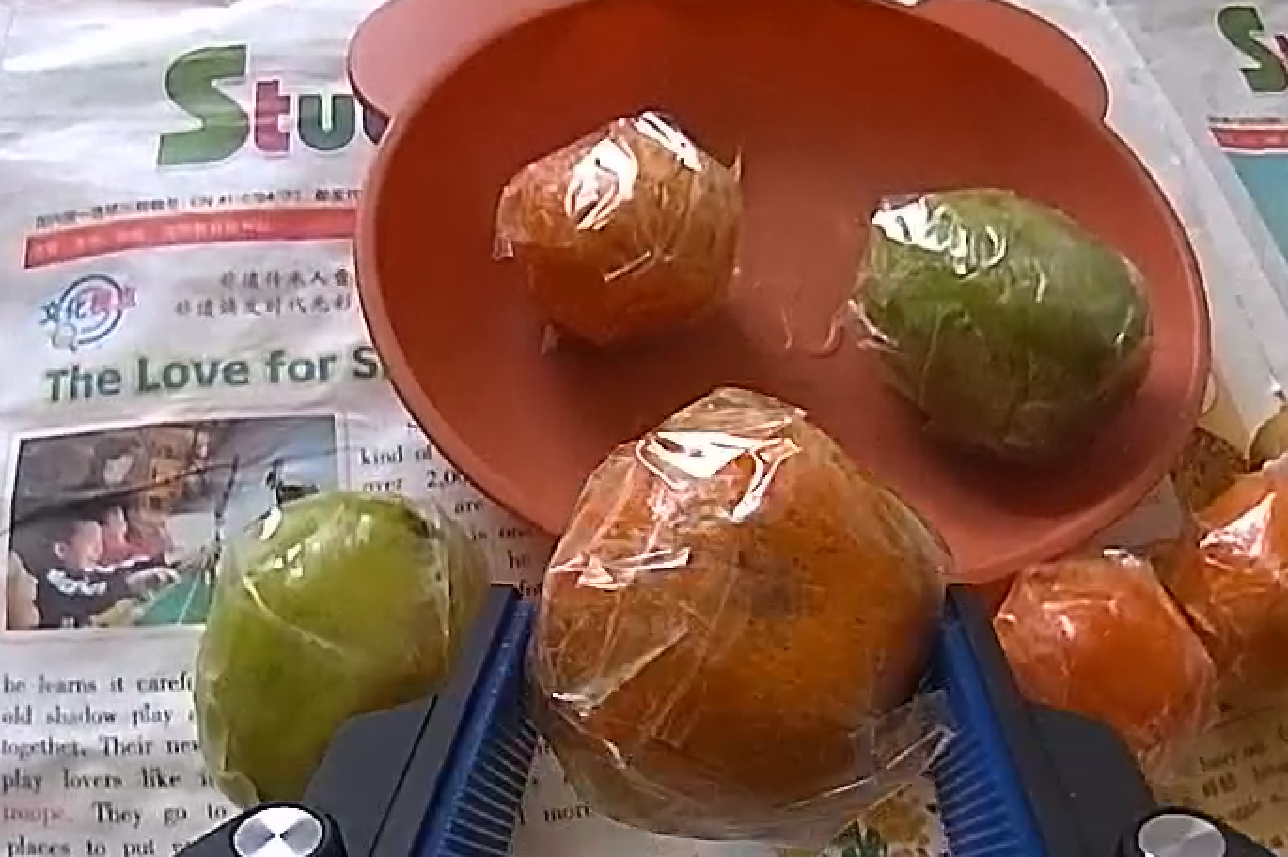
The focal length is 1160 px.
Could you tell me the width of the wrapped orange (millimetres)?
About 36 mm.
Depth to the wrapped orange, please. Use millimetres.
About 102 mm.
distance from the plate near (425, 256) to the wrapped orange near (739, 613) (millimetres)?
About 111 mm.
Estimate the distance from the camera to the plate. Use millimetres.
About 192 mm.
